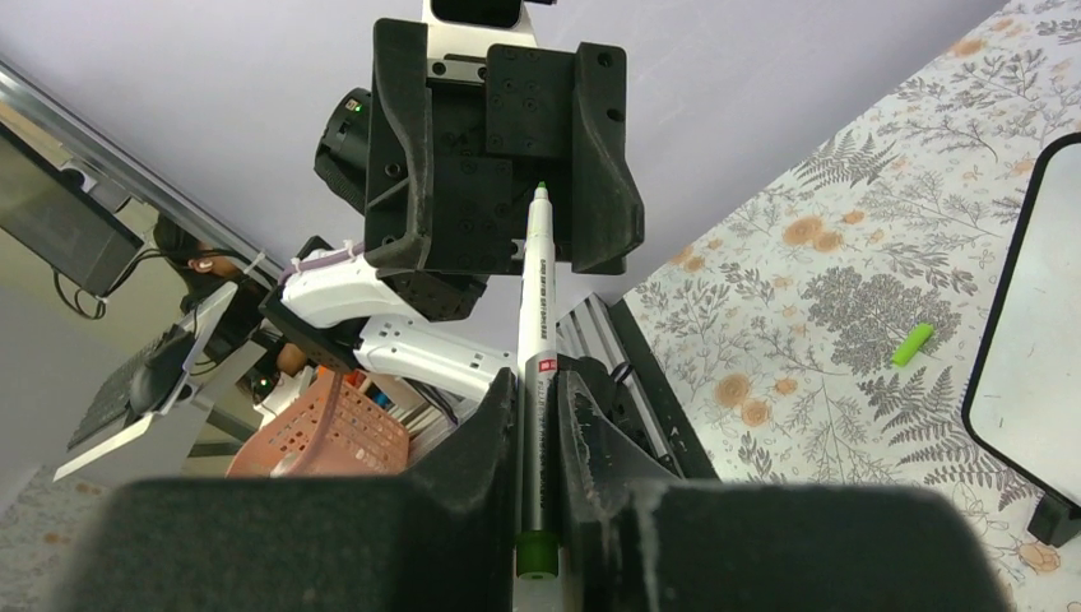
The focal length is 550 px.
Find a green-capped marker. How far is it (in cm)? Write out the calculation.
Position in the image: (921, 332)
Edge pixels: (894, 364), (928, 324)
Size in pixels = sqrt((928 - 894)^2 + (364 - 324)^2) = 52 px
True size ≈ 4.6 cm
Distance = focal length * true size / size in pixels = 550 * 4.6 / 52 = 48.7 cm
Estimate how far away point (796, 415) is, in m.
0.506
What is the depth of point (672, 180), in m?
0.770
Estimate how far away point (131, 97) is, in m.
0.613
